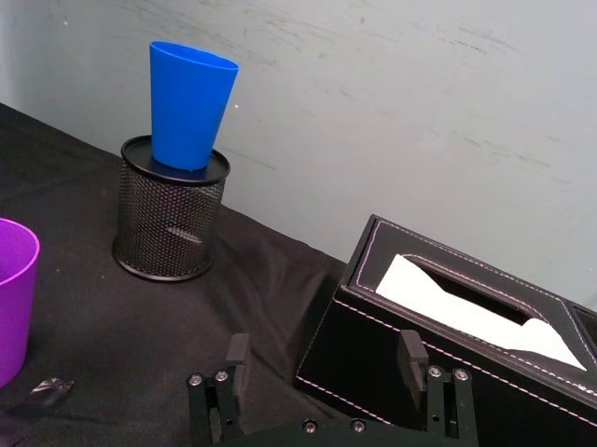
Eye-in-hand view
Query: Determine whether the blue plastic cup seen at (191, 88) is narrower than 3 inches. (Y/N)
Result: Y
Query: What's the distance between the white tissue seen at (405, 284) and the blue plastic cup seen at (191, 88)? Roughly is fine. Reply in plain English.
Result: Looks like 8 inches.
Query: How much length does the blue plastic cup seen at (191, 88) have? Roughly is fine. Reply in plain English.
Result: About 4 inches.
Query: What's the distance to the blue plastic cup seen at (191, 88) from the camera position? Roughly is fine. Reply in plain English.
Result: Estimated at 10 inches.
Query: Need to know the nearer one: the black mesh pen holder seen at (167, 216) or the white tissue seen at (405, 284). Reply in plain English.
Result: That's the white tissue.
